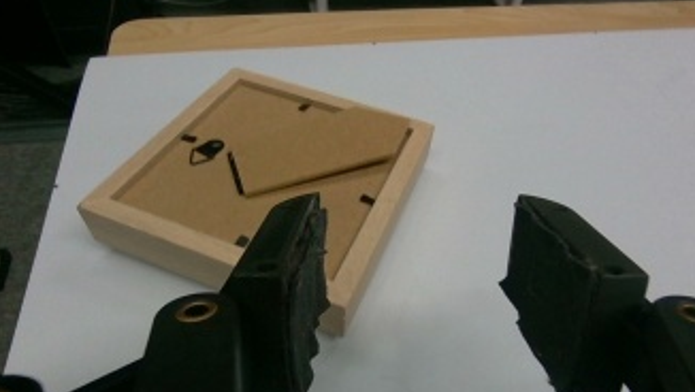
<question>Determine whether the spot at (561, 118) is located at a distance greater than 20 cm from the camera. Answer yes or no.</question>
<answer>Yes</answer>
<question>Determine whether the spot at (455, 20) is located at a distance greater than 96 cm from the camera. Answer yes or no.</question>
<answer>No</answer>
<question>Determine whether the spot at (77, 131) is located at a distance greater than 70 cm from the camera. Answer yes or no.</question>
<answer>No</answer>
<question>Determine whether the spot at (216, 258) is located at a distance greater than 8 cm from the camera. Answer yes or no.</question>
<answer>Yes</answer>
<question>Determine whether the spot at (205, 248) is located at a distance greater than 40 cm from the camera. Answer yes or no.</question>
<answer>No</answer>
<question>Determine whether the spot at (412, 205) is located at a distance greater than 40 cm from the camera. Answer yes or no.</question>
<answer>No</answer>
